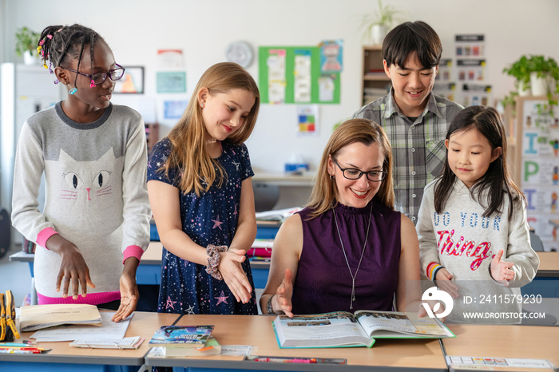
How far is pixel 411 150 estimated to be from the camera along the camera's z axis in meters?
2.13

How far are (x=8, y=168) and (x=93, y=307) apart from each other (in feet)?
15.9

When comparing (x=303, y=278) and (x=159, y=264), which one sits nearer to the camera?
(x=303, y=278)

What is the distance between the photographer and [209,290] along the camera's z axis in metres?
1.55

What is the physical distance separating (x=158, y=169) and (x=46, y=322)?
54 cm

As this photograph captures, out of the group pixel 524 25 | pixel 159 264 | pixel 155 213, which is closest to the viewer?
pixel 155 213

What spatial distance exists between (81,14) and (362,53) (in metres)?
3.44

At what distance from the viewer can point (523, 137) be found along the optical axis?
15.5 ft

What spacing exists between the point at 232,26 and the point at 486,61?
297 centimetres

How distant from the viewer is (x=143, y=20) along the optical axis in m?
5.75

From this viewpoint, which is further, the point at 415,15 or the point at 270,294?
the point at 415,15

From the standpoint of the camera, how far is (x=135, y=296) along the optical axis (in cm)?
143

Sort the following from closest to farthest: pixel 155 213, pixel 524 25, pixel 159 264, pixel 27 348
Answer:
pixel 27 348 → pixel 155 213 → pixel 159 264 → pixel 524 25

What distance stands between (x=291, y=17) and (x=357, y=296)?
4.68 meters

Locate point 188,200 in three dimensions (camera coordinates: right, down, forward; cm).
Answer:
(-29, 5, 152)

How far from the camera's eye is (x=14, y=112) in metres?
5.42

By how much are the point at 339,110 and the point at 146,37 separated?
98.5 inches

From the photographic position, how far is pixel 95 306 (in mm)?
1451

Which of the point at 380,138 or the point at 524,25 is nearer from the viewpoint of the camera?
the point at 380,138

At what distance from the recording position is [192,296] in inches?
60.8

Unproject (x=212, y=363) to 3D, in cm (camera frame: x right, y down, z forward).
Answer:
(-17, 44, 118)

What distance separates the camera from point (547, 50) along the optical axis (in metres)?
5.37

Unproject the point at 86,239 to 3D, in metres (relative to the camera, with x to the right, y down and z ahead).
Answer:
(-0.64, 0.18, 1.57)
